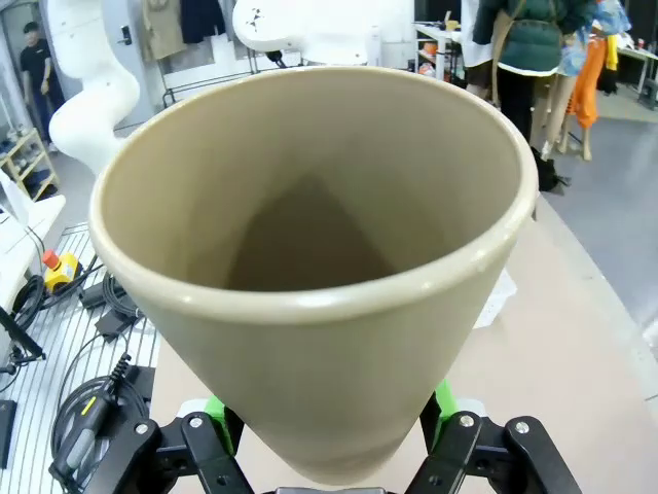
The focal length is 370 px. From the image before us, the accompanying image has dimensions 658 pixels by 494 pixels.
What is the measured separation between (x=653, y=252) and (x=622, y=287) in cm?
47.8

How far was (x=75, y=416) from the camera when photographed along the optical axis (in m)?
0.50

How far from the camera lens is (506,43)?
1386 mm

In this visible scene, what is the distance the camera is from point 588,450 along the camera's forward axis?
0.30 m

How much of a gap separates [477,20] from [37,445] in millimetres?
2251

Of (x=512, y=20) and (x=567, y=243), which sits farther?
(x=567, y=243)

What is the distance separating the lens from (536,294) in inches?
18.04

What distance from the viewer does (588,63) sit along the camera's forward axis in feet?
5.87

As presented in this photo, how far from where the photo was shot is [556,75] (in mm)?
1630

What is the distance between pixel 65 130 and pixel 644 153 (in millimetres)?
3848

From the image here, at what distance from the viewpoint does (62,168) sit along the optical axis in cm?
299.1

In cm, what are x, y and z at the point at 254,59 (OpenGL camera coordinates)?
(-76.8, 205.4, -338.2)

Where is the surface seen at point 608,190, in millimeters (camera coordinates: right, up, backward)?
(1885, 473, -2003)

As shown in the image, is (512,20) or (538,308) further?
(512,20)

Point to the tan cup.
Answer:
[320, 279]

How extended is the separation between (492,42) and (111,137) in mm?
1797

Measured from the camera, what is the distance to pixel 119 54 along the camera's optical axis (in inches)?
108.76

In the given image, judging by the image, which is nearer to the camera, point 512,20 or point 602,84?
point 512,20
